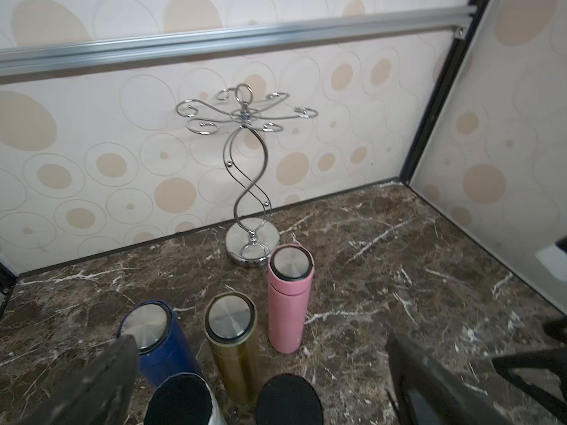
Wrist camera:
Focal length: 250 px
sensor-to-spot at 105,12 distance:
36.9 cm
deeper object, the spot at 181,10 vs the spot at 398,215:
the spot at 398,215
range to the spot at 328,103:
64.1 cm
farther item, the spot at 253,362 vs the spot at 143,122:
the spot at 143,122
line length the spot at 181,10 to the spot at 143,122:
20.8 cm
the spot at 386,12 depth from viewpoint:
53.4 cm
